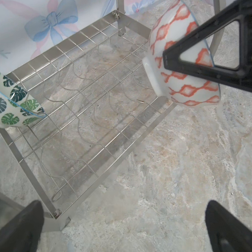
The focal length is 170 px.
Estimate the left/right move needed to align the gripper with the green-leaf bowl seen at (3,98). In centimeters, please.
=> 17.1 to the left
Measure the gap from the fingertips to the red-lattice bowl seen at (181,28). In centimeters, please. Leave out the unit.
=> 14.2
How far ahead along the tool axis is the green-leaf bowl seen at (3,98) from the TCP? In centimeters, please. Leave out the unit.
=> 16.3
